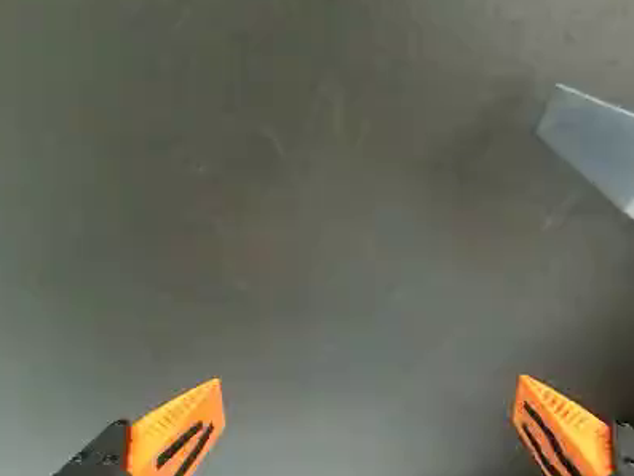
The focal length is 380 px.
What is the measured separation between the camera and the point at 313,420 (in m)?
0.313

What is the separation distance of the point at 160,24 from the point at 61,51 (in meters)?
0.049

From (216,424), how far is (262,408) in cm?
15.2

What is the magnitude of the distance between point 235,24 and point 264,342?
0.195 meters

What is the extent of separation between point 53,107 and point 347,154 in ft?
0.454

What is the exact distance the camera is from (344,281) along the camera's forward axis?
24.3 cm

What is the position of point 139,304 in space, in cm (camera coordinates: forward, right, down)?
(28.0, -12.3, 4.8)

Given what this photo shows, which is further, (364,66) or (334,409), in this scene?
(334,409)

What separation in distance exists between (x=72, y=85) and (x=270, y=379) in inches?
8.66

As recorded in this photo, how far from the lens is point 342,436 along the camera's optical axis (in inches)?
12.41

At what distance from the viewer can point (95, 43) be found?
189 millimetres

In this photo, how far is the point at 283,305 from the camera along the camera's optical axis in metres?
0.260

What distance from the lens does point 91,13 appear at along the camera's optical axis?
0.594ft

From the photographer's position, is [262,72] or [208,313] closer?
[262,72]

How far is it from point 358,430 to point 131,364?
0.196m

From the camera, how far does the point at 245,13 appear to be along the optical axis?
0.561 ft

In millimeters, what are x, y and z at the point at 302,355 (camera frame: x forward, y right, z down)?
(286, -11, 90)

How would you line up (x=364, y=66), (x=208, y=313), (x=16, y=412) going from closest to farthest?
1. (x=364, y=66)
2. (x=208, y=313)
3. (x=16, y=412)

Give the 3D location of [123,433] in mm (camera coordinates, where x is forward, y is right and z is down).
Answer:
(126, -64, 65)

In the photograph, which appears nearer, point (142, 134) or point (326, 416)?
point (142, 134)

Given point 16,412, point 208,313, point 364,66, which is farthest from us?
point 16,412

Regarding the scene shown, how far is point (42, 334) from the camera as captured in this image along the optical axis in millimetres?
309

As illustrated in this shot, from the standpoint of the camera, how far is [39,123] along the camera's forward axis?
20.7 centimetres
